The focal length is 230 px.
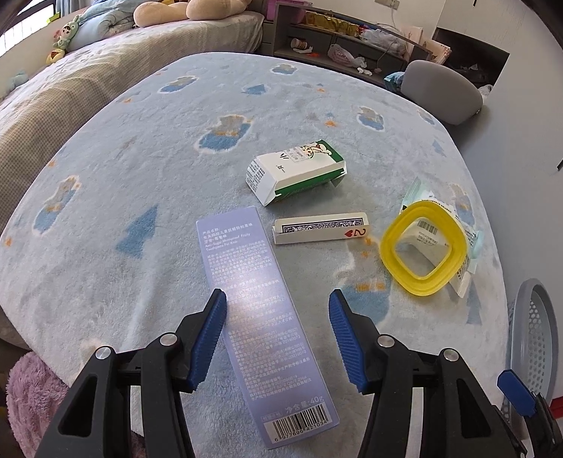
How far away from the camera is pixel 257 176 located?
195mm

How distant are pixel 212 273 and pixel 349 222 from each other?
0.119 m

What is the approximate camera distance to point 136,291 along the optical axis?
0.143m

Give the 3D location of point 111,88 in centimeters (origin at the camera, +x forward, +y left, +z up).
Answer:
(37.6, 41.7, 35.9)

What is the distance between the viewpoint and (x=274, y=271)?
0.134 m

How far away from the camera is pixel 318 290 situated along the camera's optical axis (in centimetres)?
16.7

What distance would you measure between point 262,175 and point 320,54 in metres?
1.309

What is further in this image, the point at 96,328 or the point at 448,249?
the point at 448,249

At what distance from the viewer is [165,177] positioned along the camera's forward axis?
0.671 ft

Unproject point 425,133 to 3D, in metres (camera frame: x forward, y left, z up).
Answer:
(0.366, -0.285, 0.194)

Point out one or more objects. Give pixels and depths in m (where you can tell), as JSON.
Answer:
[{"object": "pale blue fleece blanket", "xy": [133, 182], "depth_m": 0.197}, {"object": "green-and-white carton", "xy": [295, 171], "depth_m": 0.193}, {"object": "long lavender toothpaste box", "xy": [260, 317], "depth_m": 0.118}, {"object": "yellow plastic ring", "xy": [424, 249]}, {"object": "flat playing-card box", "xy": [321, 228], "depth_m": 0.182}]

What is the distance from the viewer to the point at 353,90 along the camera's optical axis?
0.406 metres

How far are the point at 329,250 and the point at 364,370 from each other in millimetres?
127

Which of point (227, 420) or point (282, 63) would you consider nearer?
point (227, 420)

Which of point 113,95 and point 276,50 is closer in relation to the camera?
point 113,95

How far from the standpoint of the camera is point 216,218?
0.151 m

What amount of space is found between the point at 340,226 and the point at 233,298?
10.7 centimetres

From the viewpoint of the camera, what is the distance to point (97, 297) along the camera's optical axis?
5.19 inches
